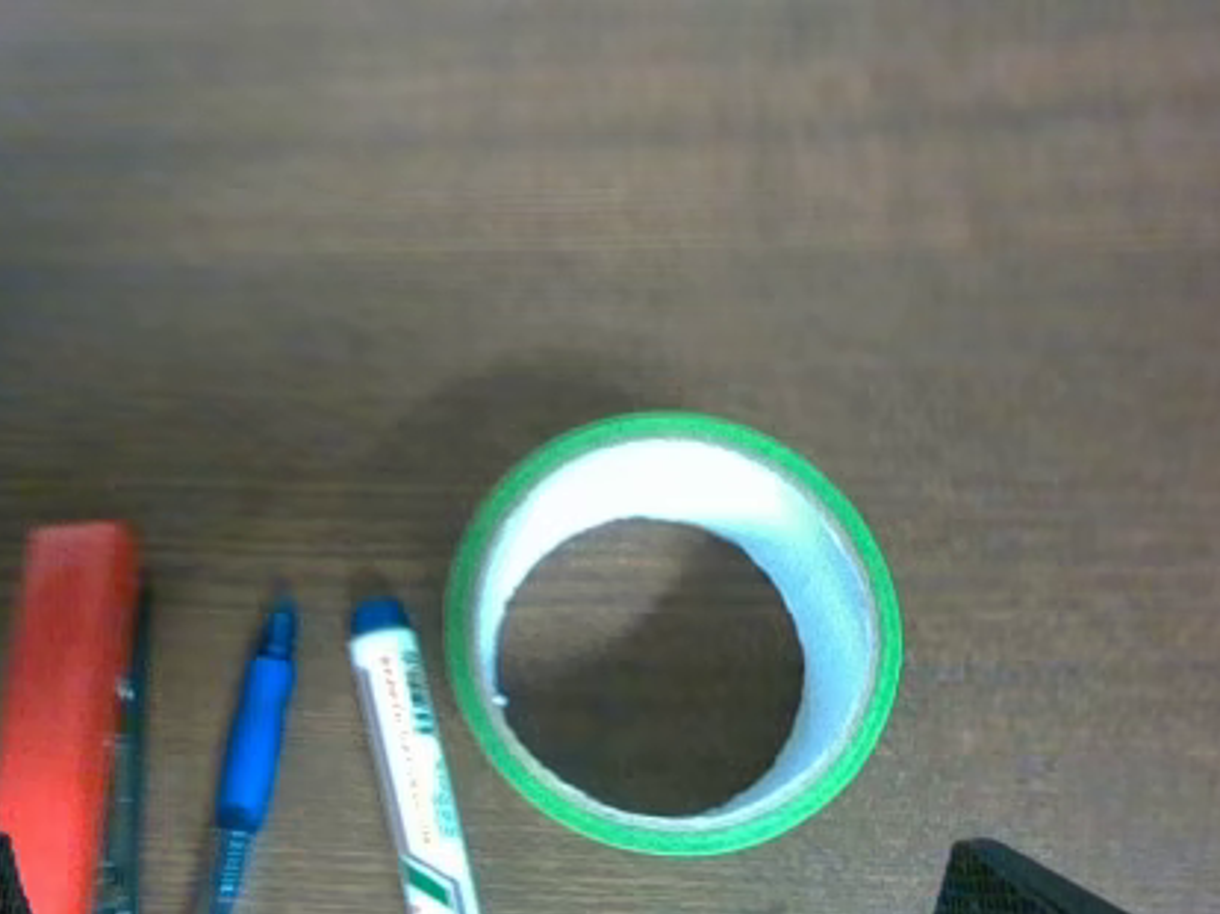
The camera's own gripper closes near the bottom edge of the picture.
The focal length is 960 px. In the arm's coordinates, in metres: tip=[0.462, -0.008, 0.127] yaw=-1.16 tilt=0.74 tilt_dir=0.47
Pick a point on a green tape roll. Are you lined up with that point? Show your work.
Green tape roll: pixel (691, 470)
Spot straight below the gripper: (514, 851)
Error right in the picture: about 0.040 m
Error up in the picture: about 0.081 m
Picture right, in the arm's axes = (cos(yaw), sin(yaw)) = (cos(-1.16), sin(-1.16)) = (0.399, -0.917)
Picture up, in the arm's axes = (-sin(yaw), cos(yaw)) = (0.917, 0.399)
Move = error right * picture right + error up * picture up = 0.040 * (0.399, -0.917) + 0.081 * (0.917, 0.399) = (0.090, -0.004) m
Target = tip + move = (0.462, -0.008) + (0.090, -0.004) = (0.552, -0.012) m
Length of the move = sqrt(0.090^2 + (-0.004)^2) = 0.090 m
Lined up (within 0.02 m)? 0.090 >= 0.02, so no
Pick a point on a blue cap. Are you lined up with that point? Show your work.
Blue cap: pixel (378, 614)
Spot straight below the gripper: (514, 851)
Error right in the picture: about -0.033 m
Error up in the picture: about 0.055 m
Picture right, in the arm's axes = (cos(yaw), sin(yaw)) = (cos(-1.16), sin(-1.16)) = (0.399, -0.917)
Picture up, in the arm's axes = (-sin(yaw), cos(yaw)) = (0.917, 0.399)
Move = error right * picture right + error up * picture up = -0.033 * (0.399, -0.917) + 0.055 * (0.917, 0.399) = (0.037, 0.052) m
Target = tip + move = (0.462, -0.008) + (0.037, 0.052) = (0.499, 0.044) m
Length of the move = sqrt(0.037^2 + 0.052^2) = 0.064 m
Lined up (within 0.02 m)? 0.064 >= 0.02, so no
